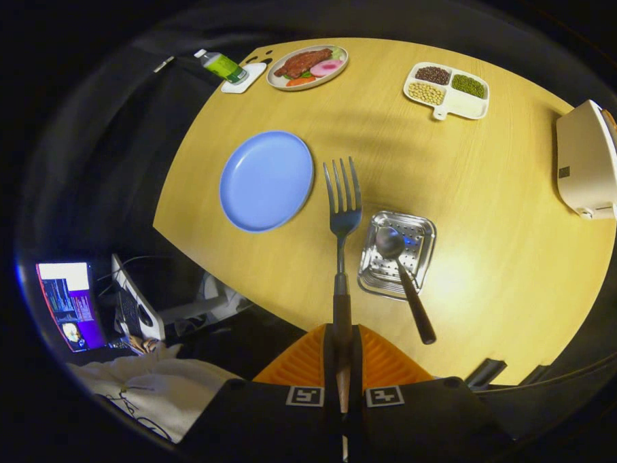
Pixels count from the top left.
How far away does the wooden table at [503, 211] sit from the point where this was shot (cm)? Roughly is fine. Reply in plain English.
I'd estimate 23 cm.
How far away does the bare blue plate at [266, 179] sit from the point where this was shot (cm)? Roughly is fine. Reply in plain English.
I'd estimate 40 cm.
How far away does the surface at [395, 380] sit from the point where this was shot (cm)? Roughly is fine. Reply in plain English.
I'd estimate 7 cm.
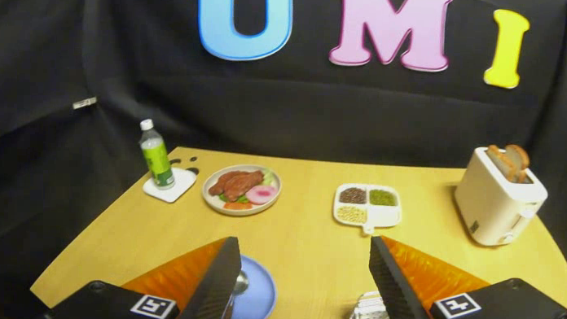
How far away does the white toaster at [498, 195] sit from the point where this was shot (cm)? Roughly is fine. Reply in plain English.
I'd estimate 38 cm.
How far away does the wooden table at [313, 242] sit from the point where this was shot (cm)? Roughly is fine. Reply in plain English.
I'd estimate 52 cm.
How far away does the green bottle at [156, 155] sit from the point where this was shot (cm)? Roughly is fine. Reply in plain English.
I'd estimate 65 cm.
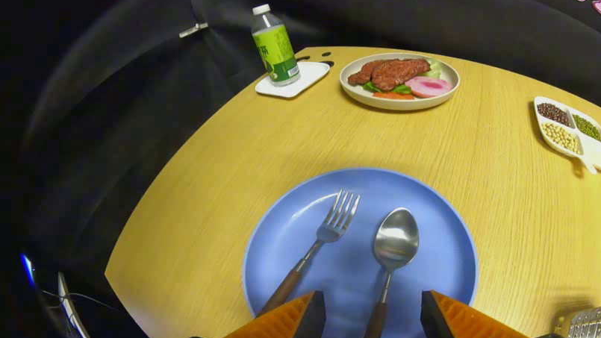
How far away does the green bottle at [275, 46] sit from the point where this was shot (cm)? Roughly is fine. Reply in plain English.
I'd estimate 42 cm.
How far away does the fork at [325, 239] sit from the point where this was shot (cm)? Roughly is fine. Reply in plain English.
I'd estimate 22 cm.
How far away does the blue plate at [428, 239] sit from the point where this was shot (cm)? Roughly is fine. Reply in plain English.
I'd estimate 18 cm.
